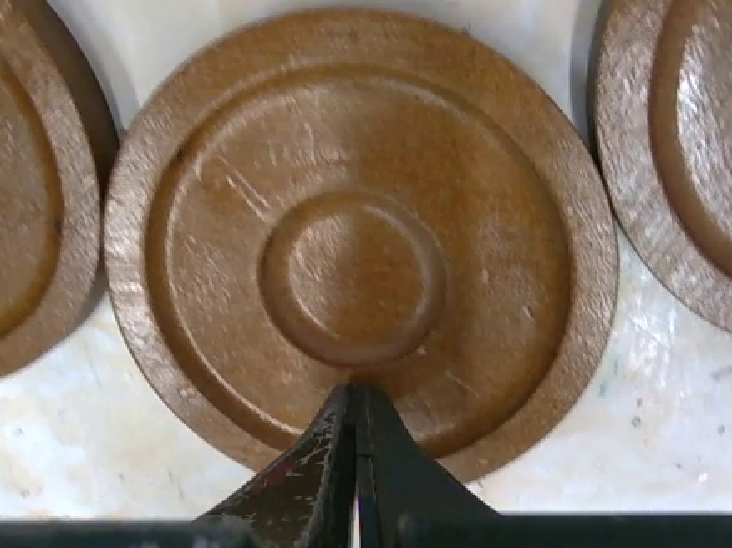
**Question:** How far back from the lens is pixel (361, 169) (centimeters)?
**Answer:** 13.4 centimeters.

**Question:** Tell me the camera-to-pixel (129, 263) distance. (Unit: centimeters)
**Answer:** 14.6 centimeters.

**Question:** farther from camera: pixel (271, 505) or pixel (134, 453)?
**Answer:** Pixel (134, 453).

